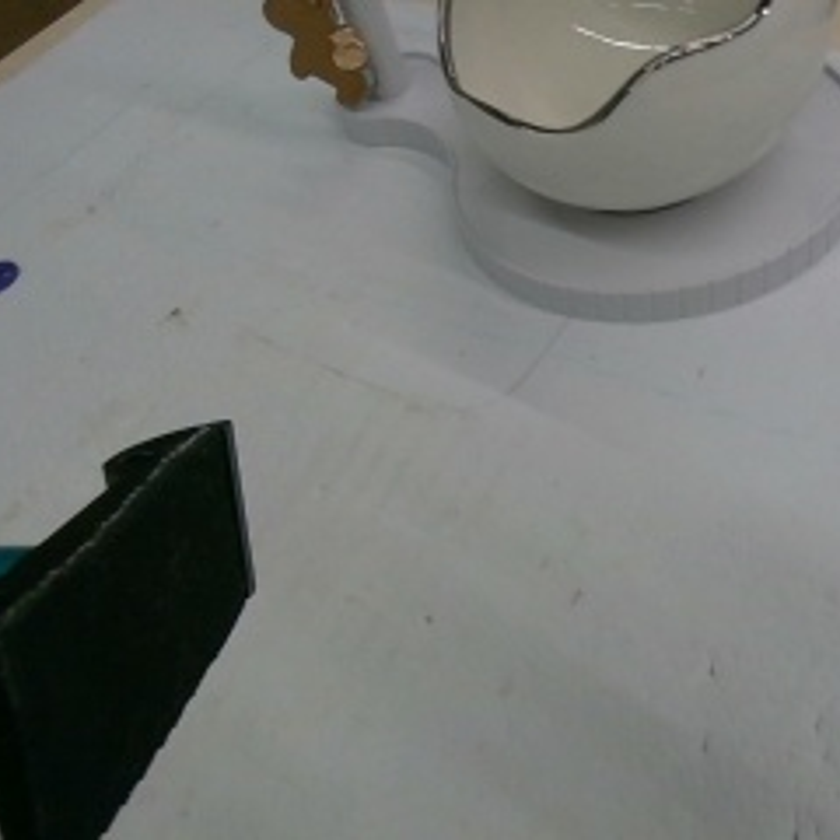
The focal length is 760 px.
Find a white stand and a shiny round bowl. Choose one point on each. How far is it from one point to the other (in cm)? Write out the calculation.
White stand: pixel (670, 264), depth ≈ 27.0 cm
Shiny round bowl: pixel (624, 96), depth ≈ 21.7 cm
Gap across the image ≈ 4.4 cm
Depth gap = 27.0 − 21.7 = 5.3 cm
Distance = √(gap across the image² + depth gap²) = √(4.4² + 5.3²) = 6.9 cm
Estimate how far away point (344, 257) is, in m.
0.33
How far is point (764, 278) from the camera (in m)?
0.27
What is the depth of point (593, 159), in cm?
23.9
